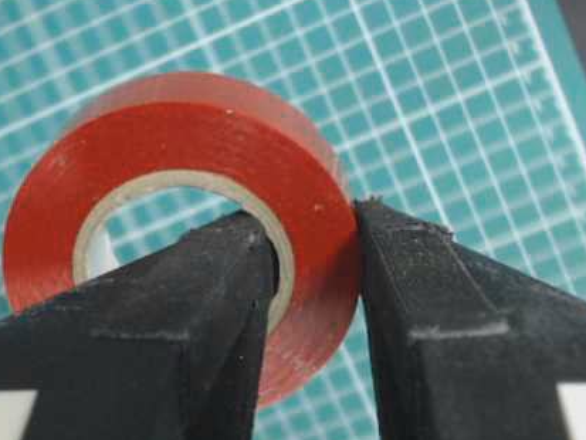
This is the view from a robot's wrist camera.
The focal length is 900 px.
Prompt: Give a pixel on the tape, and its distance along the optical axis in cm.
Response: (178,138), 13.7 centimeters

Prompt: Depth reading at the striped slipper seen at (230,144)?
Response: Can't see any striped slipper

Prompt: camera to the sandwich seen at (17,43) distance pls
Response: Sandwich not found

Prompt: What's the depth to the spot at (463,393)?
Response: ~7.7 centimeters

